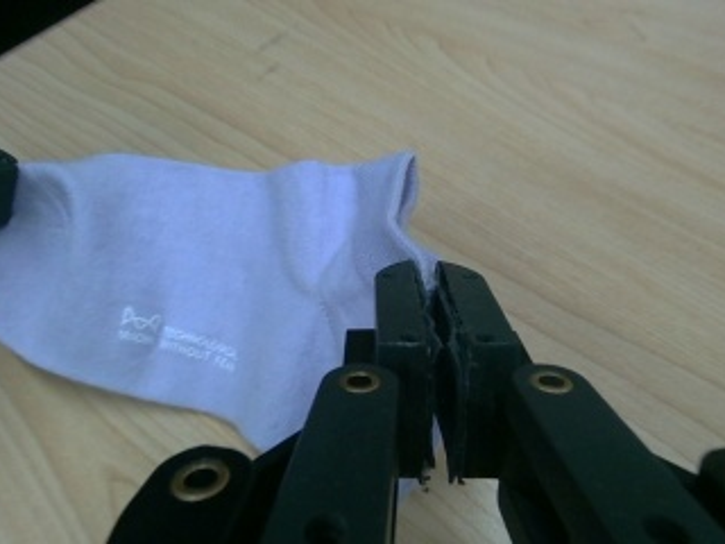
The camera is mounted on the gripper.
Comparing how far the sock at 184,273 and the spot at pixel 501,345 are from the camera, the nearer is the spot at pixel 501,345.
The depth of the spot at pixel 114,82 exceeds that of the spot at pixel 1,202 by 0.11m.
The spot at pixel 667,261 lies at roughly 0.16m from the camera.
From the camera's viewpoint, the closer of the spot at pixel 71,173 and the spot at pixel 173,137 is the spot at pixel 71,173.
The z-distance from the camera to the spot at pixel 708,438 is 0.13m.
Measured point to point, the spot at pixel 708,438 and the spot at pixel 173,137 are 0.24m apart.
